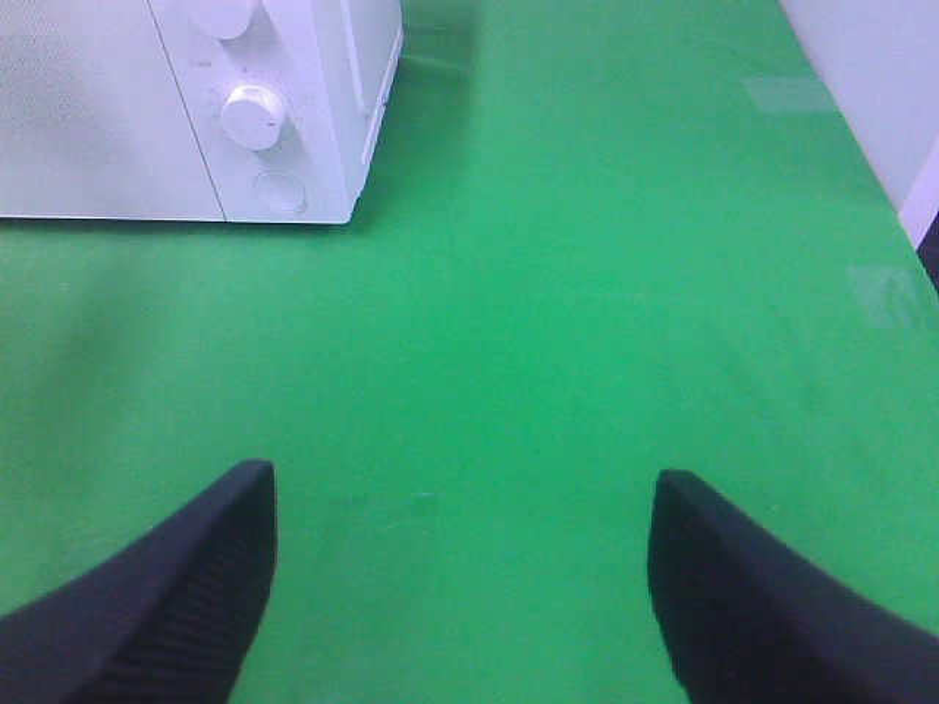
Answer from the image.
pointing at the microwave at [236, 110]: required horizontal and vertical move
5.2 inches to the left, then 1.4 inches up
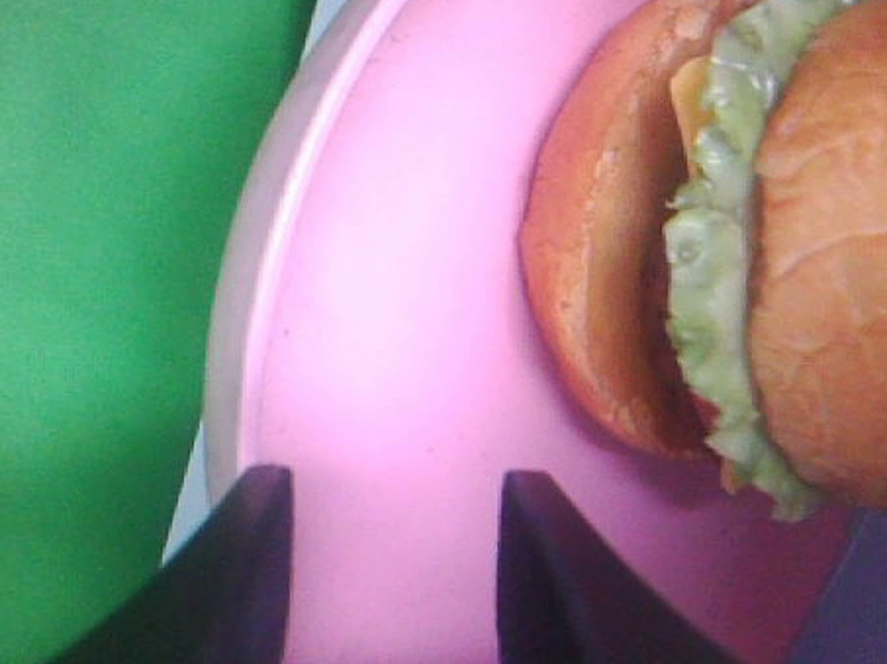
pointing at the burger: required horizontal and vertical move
3.1 inches to the right, then 1.3 inches up
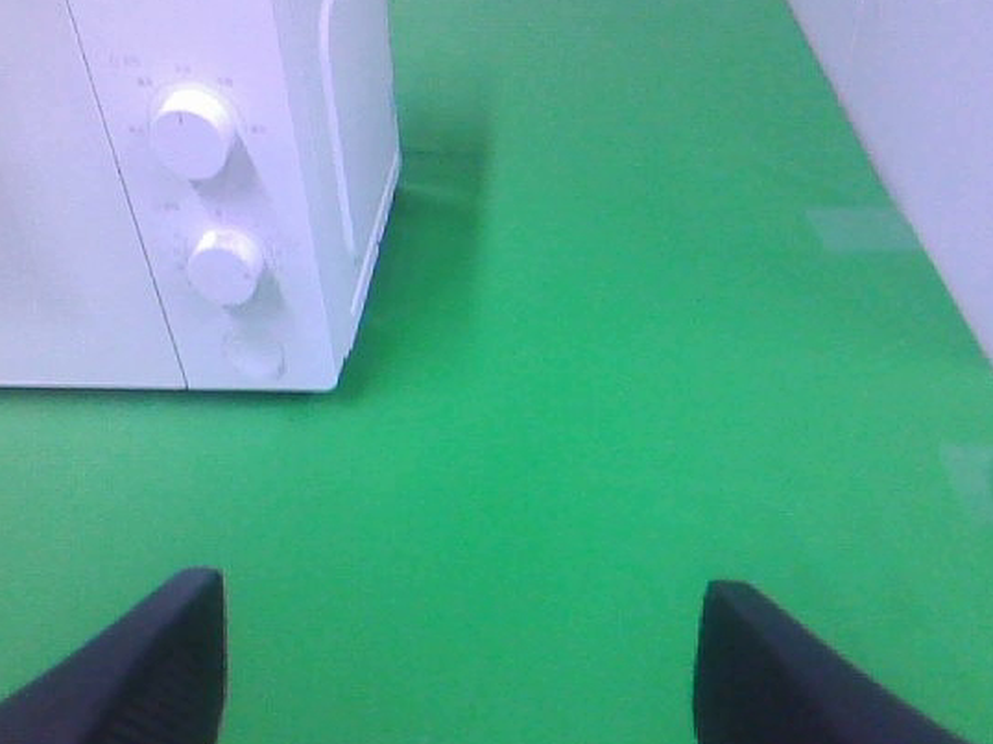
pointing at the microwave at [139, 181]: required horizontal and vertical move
6.2 inches to the left, then 0.3 inches up
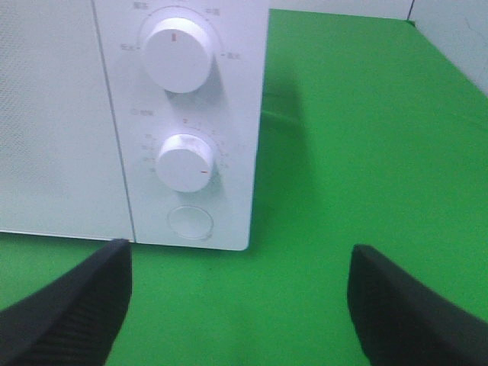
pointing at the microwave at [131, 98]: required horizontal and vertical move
2.6 inches to the left, then 1.1 inches up
